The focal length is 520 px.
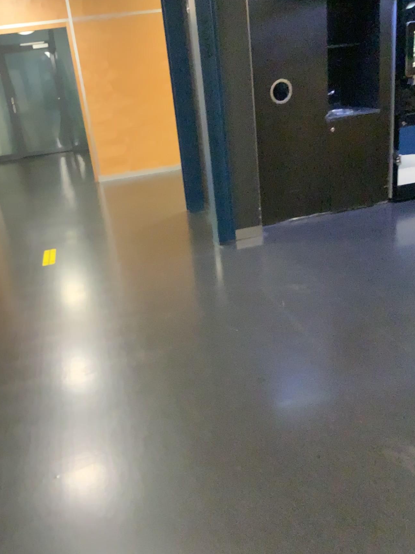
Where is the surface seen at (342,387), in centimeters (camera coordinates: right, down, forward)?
(60, 49, 233)

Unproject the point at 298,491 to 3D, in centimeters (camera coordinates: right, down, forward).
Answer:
(32, 74, 182)

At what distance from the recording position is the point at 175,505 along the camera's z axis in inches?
71.5

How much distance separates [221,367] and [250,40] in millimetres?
2609

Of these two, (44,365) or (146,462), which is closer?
(146,462)

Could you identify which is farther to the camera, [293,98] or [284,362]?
[293,98]

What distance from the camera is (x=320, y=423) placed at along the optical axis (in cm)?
213

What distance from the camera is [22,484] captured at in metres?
1.98

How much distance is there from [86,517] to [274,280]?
2.06 meters

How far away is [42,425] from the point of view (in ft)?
7.55

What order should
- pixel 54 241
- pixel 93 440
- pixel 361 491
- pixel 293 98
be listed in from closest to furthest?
pixel 361 491, pixel 93 440, pixel 293 98, pixel 54 241

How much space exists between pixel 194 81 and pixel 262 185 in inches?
41.4

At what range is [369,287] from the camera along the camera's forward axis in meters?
3.21

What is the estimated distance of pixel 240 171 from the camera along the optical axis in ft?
13.6

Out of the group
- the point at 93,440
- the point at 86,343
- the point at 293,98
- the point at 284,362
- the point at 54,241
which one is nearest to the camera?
the point at 93,440

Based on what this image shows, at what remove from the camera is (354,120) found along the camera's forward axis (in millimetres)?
4506

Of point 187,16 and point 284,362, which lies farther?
point 187,16

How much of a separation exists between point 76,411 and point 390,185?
3555 mm

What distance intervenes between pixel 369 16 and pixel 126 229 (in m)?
2.77

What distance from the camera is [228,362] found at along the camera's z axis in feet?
8.62

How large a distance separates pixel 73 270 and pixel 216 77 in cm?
184

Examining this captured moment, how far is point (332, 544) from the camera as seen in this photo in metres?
1.62

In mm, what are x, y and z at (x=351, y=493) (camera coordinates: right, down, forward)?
(491, 736, 1784)
